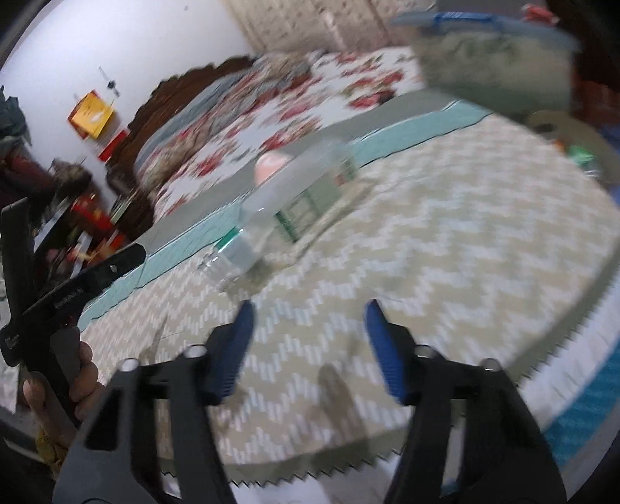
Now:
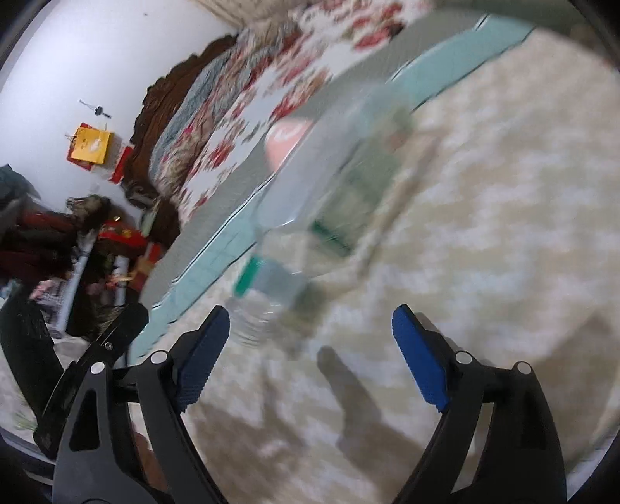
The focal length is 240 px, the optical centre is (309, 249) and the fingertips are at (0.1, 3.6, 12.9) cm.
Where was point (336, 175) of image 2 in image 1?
[297, 192]
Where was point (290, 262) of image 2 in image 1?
[253, 245]
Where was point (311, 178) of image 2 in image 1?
[282, 192]
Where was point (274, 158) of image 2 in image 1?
[259, 176]
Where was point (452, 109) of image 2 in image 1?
[389, 168]
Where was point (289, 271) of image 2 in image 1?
[251, 249]
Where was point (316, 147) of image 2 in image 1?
[289, 175]
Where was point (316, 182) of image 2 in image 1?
[283, 193]
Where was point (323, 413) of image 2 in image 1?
[256, 347]
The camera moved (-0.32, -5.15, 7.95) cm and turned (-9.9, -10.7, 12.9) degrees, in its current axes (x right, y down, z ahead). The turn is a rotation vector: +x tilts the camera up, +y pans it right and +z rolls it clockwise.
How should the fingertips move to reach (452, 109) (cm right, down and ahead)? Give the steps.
Same point in image 1: (389, 168)
Lens distortion: too large to triangulate
Depth by eye ≈ 14.6 cm
Right of the camera ≈ 11.7 cm
Down from the camera ≈ -11.5 cm
Offset = (right, down, depth) - fingertips = (11.7, -11.5, 14.6) - (0.1, 3.6, 12.9) = (11.6, -15.1, 1.7) cm
Would closing now pinch that exact spot? no
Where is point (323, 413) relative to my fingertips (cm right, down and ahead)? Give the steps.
Same point in image 1: (256, 347)
Lens distortion: too large to triangulate
Depth by eye ≈ 12.7 cm
Right of the camera ≈ 0.9 cm
Down from the camera ≈ 10.5 cm
Offset = (right, down, depth) - fingertips = (0.9, 10.5, 12.7) - (0.1, 3.6, 12.9) = (0.8, 6.9, -0.2) cm
Would closing now pinch that exact spot? no
